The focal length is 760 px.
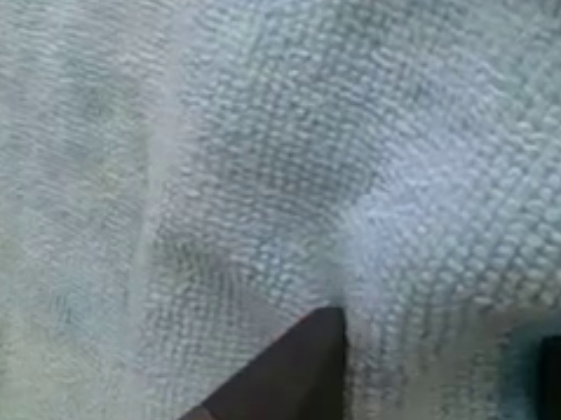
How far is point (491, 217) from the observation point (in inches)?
3.57

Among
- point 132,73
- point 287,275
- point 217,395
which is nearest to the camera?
point 217,395

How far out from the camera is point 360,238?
0.353 feet

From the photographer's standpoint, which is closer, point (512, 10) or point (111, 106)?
point (512, 10)

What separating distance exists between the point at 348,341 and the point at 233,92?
0.04 metres

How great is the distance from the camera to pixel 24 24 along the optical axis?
0.17m

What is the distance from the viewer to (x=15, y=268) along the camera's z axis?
0.18 m

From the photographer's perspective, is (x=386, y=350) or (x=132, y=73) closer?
(x=386, y=350)

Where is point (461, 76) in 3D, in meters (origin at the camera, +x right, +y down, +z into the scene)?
(0.024, -0.017, 0.097)

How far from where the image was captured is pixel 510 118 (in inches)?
3.58

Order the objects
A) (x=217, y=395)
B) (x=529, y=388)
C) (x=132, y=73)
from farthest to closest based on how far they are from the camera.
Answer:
(x=132, y=73), (x=529, y=388), (x=217, y=395)

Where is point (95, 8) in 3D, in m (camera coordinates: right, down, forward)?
(-0.035, -0.038, 0.150)

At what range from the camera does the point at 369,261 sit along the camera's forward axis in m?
0.10

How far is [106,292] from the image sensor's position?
0.16m

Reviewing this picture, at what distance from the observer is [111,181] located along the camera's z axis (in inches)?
6.06

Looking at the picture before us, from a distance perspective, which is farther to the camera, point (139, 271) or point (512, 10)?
point (139, 271)

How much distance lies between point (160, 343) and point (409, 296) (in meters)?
0.06

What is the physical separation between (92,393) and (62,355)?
1.2 cm

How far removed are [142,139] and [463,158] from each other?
70mm

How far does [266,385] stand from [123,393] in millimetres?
89

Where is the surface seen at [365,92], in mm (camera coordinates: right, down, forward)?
(12, -17, 107)

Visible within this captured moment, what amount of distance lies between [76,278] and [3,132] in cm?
3.8

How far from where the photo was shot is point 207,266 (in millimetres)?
132
